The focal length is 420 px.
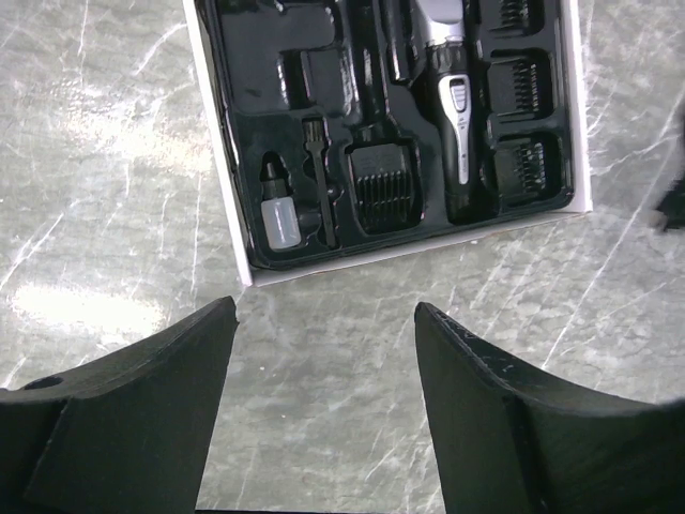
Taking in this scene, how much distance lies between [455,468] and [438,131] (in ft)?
0.800

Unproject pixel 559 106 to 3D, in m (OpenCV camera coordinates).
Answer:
(0.166, -0.116, 0.315)

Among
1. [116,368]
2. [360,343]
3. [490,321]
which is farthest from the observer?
[490,321]

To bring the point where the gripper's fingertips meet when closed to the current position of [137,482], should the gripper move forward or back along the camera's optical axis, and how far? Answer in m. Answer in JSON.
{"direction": "back", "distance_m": 0.069}

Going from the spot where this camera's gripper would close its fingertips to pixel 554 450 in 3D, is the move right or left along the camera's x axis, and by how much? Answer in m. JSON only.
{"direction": "right", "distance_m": 0.034}

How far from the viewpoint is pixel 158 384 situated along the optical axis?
0.088 meters

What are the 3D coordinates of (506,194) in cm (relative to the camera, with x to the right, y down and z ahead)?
(12.6, -5.0, 31.8)

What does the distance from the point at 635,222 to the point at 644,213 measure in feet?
0.050

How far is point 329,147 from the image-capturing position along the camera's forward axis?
0.268 m

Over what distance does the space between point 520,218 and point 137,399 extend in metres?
0.302

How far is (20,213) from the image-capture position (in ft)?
0.875

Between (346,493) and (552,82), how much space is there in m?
0.371

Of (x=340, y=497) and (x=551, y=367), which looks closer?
(x=340, y=497)

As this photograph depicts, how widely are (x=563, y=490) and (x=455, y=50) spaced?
0.296 metres

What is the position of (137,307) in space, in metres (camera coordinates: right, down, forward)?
(-0.143, 0.034, 0.293)

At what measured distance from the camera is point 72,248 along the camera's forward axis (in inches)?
10.92

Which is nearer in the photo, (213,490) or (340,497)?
(213,490)

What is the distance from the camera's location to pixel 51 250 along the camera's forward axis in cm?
27.4

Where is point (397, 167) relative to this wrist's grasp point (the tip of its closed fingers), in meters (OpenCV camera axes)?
(0.045, -0.081, 0.140)

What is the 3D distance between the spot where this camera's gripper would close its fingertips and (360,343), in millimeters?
205

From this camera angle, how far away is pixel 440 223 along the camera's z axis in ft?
0.977

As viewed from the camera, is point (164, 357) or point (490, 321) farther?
point (490, 321)

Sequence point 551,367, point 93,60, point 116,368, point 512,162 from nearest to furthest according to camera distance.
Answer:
point 116,368 → point 93,60 → point 512,162 → point 551,367

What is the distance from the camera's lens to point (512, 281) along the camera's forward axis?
0.385 m

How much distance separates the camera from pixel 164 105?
0.933 feet

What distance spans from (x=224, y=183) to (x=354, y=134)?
0.095 metres

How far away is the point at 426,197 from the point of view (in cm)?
29.3
